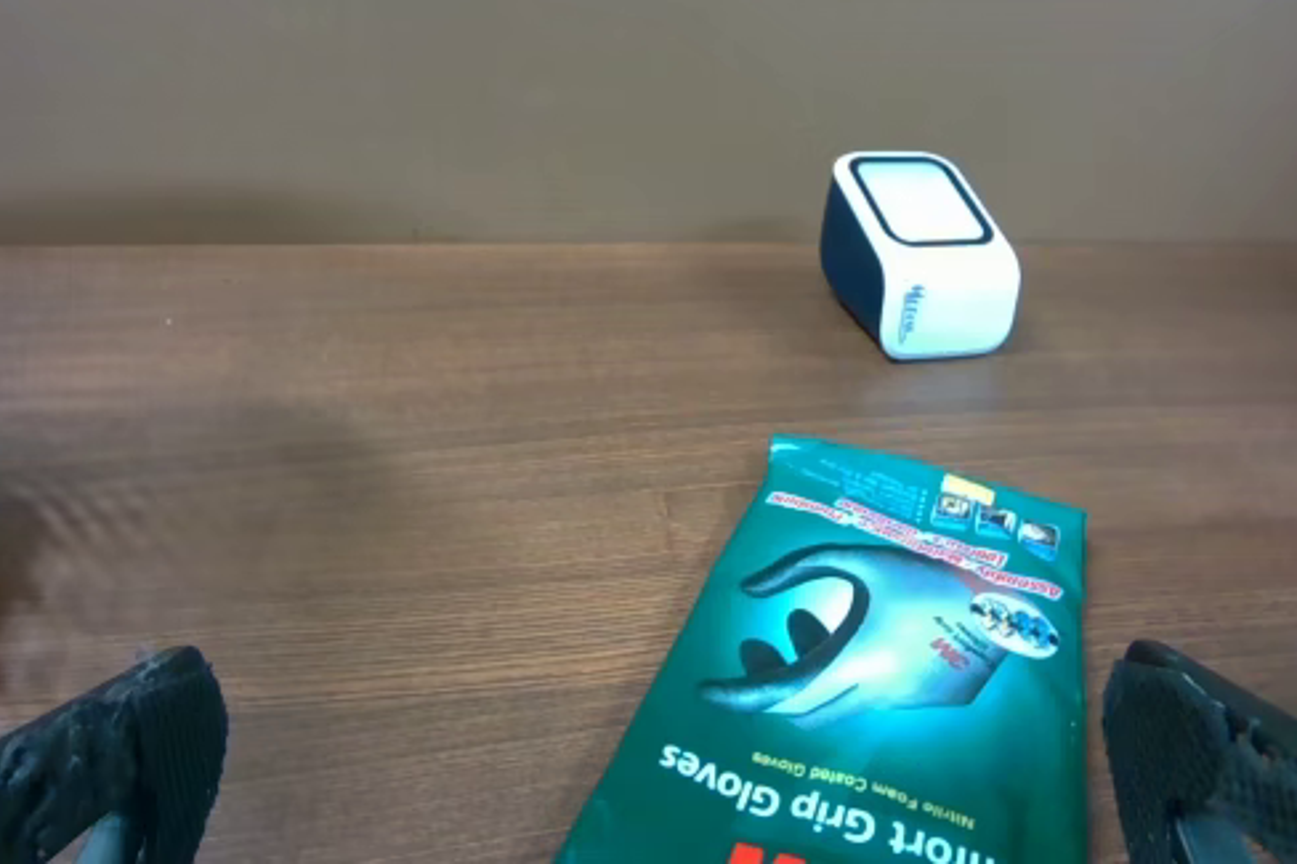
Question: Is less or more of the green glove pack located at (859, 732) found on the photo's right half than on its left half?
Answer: More

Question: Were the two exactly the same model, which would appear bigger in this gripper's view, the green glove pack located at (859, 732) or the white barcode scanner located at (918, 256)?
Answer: The green glove pack

